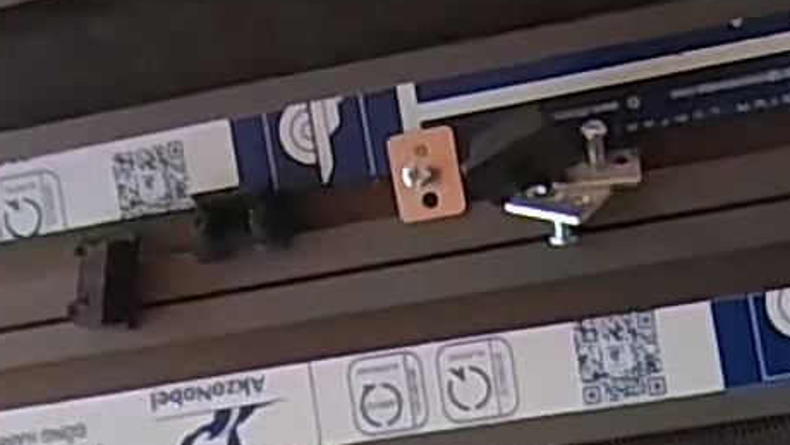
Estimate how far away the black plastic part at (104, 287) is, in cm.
26.3
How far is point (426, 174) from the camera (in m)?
0.25
